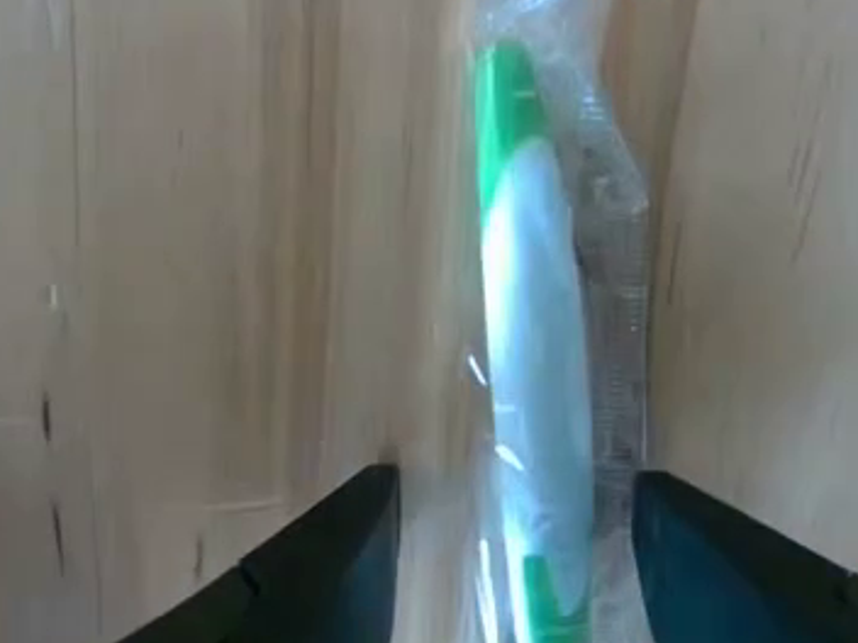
Question: In the camera's picture, would you move the gripper up or down to point at the toothbrush near (537, 337)? Answer in a sentence.
Answer: In image space, the end effector points at the toothbrush near (537, 337) after moving up.

Question: Looking at the image, how far left or right of the fingertips is the toothbrush near (537, 337)? Answer in a sentence.
Answer: The arm's lateral step to align the jaws with the toothbrush near (537, 337) is 0.1 centimeters right.

